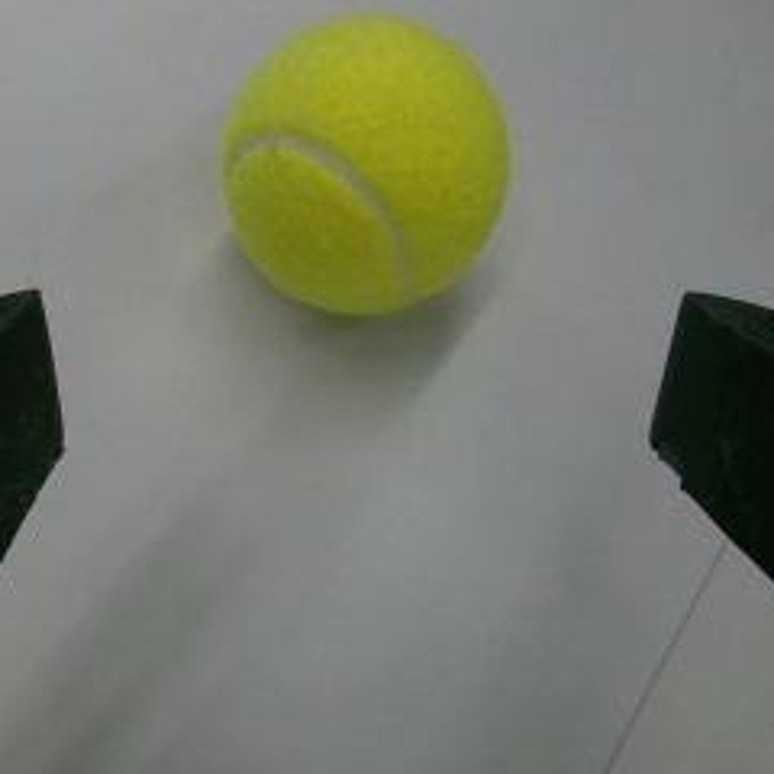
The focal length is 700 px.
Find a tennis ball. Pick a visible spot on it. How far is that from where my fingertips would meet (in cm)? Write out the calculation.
Where the fingertips would meet: pixel (343, 357), depth ≈ 10.8 cm
Tennis ball: pixel (366, 166), depth ≈ 13.7 cm
Ahead = object depth - fingertip depth = 13.7 - 10.8 = 2.9 cm
Right of the fingertips ≈ 0.6 cm
Down from the fingertips ≈ -3.9 cm
Total distance = √(ahead² + right² + down²) = √(2.9² + 0.6² + (-3.9)²) = 4.9 cm
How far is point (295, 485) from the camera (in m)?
0.165
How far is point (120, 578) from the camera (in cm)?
15.0
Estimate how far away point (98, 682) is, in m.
0.141
